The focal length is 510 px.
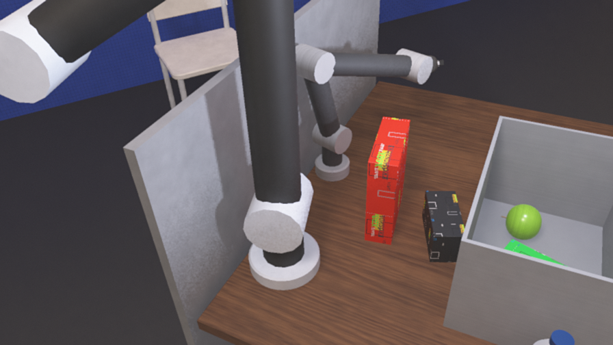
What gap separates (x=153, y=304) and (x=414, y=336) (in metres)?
1.28

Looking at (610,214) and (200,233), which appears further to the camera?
(610,214)

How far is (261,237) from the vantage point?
91.6 centimetres

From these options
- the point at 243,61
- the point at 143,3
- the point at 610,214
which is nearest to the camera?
the point at 143,3

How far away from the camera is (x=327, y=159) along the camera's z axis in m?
1.22

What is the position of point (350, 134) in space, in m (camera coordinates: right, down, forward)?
(0.104, -0.090, 1.195)

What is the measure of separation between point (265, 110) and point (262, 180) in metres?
0.14

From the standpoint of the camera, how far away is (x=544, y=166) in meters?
1.05

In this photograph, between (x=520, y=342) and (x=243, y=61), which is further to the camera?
(x=520, y=342)

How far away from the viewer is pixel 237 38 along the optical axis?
2.369 feet

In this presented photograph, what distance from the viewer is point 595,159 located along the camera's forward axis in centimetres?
99.9

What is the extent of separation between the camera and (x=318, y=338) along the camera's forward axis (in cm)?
90.1

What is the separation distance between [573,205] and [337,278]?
532 millimetres

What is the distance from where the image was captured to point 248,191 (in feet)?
3.38

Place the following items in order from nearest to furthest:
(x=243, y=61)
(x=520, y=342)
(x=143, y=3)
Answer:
(x=143, y=3)
(x=243, y=61)
(x=520, y=342)

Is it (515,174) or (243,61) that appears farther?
(515,174)

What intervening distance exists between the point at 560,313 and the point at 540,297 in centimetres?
4.0

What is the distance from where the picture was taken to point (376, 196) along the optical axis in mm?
996

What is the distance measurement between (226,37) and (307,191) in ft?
6.31

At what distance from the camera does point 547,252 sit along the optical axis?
1030 millimetres

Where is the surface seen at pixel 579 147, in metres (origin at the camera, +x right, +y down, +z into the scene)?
(0.538, -0.049, 0.999)

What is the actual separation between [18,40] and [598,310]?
88.5 centimetres

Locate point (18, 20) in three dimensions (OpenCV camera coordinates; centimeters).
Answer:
(-38.5, -20.3, 67.5)
